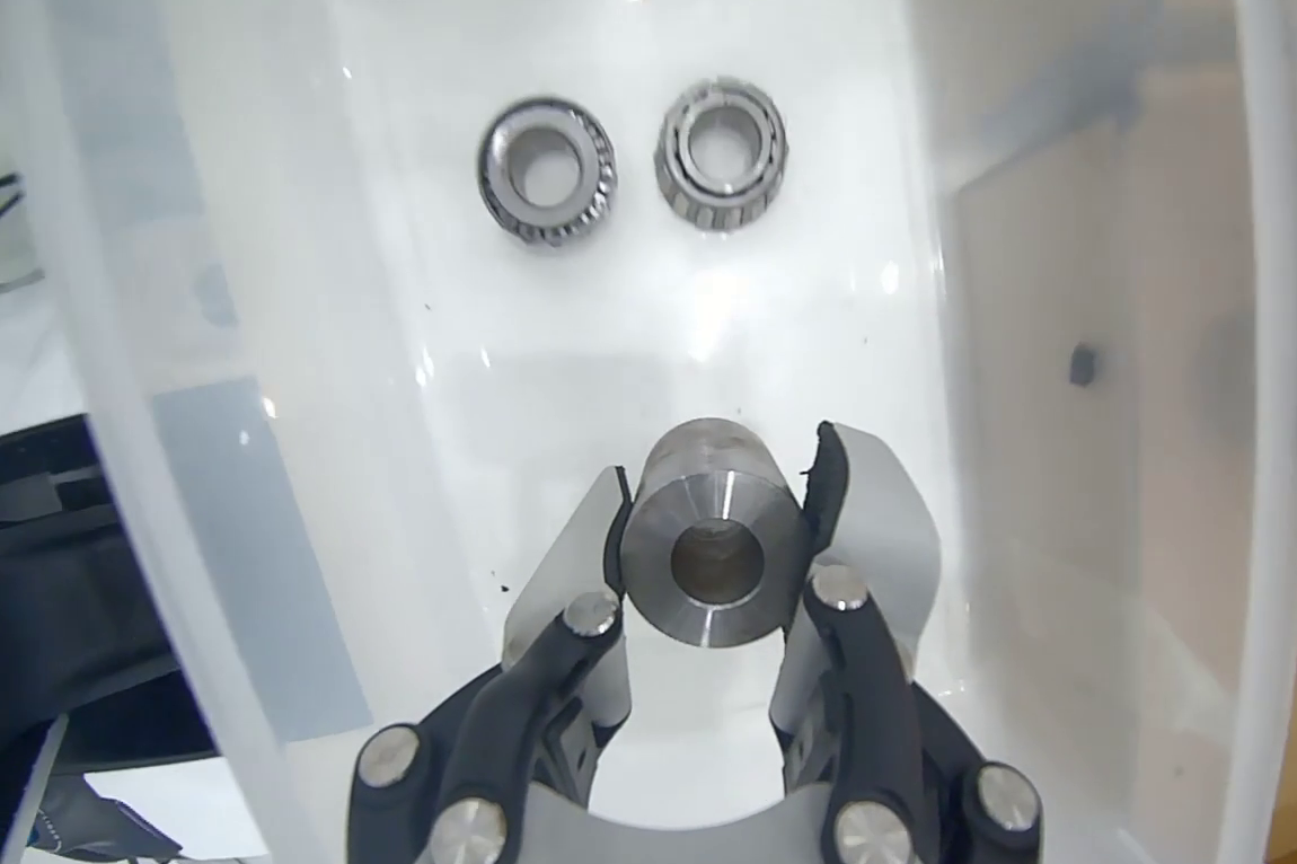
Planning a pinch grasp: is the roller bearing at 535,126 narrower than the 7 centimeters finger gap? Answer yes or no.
yes
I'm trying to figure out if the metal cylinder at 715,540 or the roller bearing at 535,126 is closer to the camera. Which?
metal cylinder
